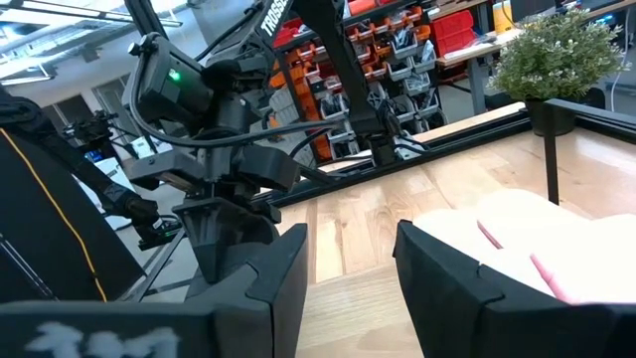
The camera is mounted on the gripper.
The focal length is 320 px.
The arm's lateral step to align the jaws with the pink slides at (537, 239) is 17.7 cm to the right.
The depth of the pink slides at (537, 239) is 27.4 cm.
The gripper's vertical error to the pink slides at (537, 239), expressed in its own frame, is 8.8 cm down.
